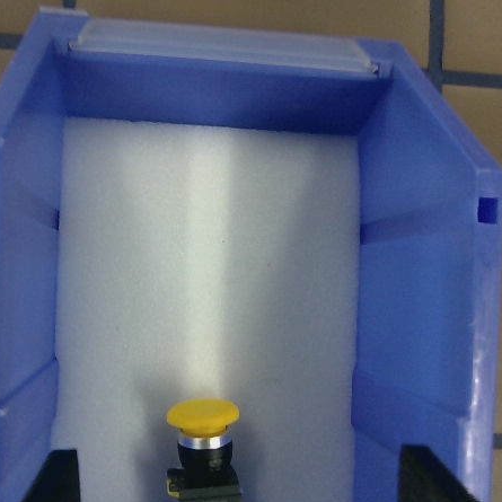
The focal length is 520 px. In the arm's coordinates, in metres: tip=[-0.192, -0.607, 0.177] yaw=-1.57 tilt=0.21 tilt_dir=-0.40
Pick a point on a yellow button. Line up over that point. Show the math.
Yellow button: pixel (201, 417)
Where the gripper would land: (199, 392)
Offset right in the image ≈ -0.001 m
Offset up in the image ≈ -0.009 m
Image right, in the arm's axes = (cos(yaw), sin(yaw)) = (cos(-1.57), sin(-1.57)) = (0.001, -1.000)
Image up, in the arm's axes = (-sin(yaw), cos(yaw)) = (1.000, 0.001)
Move = offset right × image right + offset up × image up = -0.001 × (0.001, -1.000) + (-0.009) × (1.000, 0.001) = (-0.009, 0.001) m
New position = tip + move = (-0.192, -0.607) + (-0.009, 0.001) = (-0.201, -0.606) m
Length of the move = √((-0.009)² + 0.001²) = 0.009 m
Lined up before the move (within 0.02 m)? 0.009 < 0.02, so yes
